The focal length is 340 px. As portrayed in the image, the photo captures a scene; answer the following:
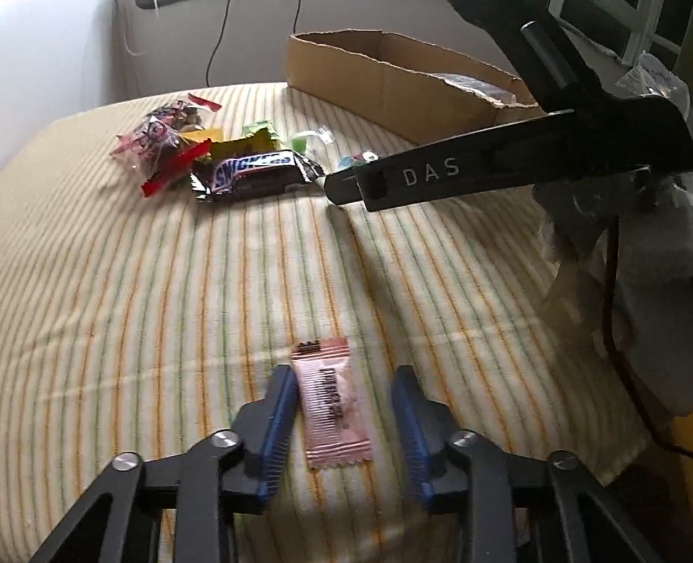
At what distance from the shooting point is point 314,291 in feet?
0.494

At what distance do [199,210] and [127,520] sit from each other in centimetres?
16.5

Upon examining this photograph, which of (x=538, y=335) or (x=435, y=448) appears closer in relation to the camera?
(x=435, y=448)

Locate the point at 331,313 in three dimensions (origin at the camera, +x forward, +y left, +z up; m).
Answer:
(0.144, 0.006, -0.014)

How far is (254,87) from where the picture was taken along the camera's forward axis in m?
0.337

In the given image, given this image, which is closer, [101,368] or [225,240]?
[101,368]

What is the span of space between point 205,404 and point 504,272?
160 millimetres

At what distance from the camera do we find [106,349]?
4.60 inches

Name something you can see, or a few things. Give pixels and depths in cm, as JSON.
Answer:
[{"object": "pink wrapped candy", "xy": [332, 407], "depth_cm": 11.4}, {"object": "yellow striped cloth", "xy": [131, 308], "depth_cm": 13.2}]

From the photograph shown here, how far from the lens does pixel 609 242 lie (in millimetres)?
107

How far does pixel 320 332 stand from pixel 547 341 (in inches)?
4.37

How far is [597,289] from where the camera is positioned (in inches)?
4.66

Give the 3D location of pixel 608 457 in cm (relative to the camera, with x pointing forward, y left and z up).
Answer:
(10.5, -12.1, -8.0)

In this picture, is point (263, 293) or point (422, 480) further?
point (263, 293)

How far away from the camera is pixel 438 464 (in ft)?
0.245

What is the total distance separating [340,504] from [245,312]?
0.280 feet

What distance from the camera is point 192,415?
4.19 inches

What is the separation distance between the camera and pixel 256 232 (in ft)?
0.564
